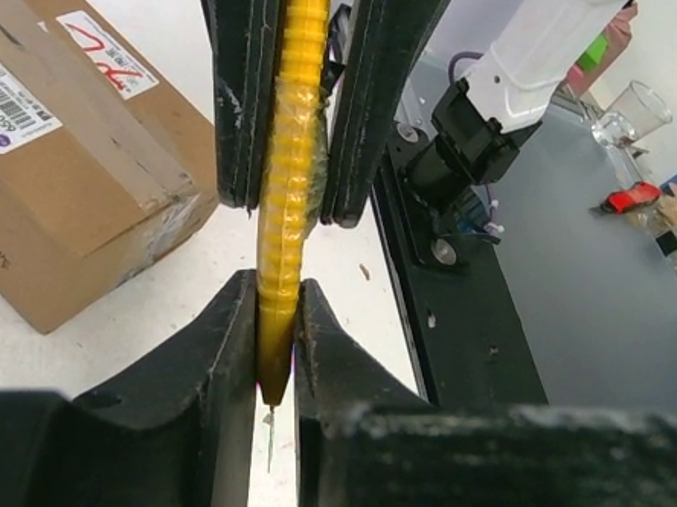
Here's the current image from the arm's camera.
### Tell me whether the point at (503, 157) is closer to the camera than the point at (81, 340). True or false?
False

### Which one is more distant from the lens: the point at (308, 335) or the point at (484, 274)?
point at (484, 274)

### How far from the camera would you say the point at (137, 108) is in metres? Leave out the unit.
0.371

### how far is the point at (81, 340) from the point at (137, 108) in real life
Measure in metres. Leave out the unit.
0.151

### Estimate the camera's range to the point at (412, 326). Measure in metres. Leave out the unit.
0.543

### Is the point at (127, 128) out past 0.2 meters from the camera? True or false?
True

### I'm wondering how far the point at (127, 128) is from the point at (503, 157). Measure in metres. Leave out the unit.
0.335

